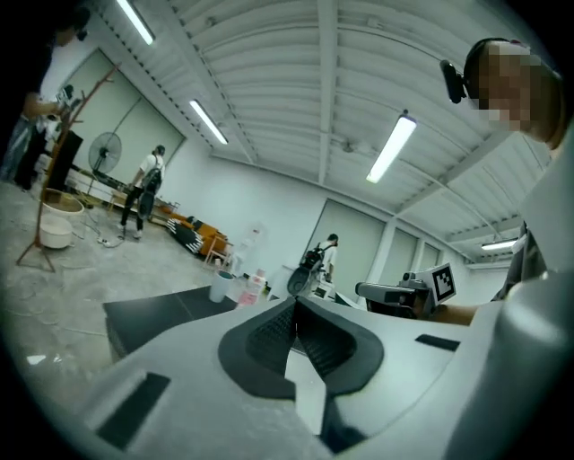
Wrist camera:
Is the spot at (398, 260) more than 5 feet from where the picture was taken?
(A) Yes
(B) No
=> (A)
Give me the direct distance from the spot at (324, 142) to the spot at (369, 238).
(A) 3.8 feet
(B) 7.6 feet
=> (B)
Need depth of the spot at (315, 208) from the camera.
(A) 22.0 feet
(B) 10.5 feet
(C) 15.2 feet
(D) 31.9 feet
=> (B)
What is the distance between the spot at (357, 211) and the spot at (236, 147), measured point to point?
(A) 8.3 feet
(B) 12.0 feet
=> (B)
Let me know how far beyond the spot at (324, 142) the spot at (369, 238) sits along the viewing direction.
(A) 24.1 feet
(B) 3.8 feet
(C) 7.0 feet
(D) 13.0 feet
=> (B)
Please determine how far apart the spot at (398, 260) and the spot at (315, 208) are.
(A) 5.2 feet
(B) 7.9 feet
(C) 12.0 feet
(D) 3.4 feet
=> (B)
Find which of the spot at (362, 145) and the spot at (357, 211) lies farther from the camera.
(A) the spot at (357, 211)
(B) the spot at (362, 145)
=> (A)
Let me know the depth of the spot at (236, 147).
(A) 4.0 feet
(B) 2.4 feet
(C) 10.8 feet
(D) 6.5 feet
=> (C)
